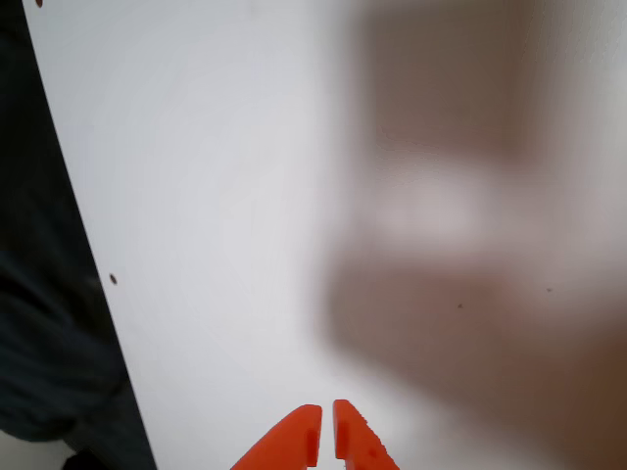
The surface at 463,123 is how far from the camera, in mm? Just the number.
90

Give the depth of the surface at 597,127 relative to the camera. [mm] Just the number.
77

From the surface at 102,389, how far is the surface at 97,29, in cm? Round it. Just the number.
43

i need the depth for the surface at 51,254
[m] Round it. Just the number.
0.31

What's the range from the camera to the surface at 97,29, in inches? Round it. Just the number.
5

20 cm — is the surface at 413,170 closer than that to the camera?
yes

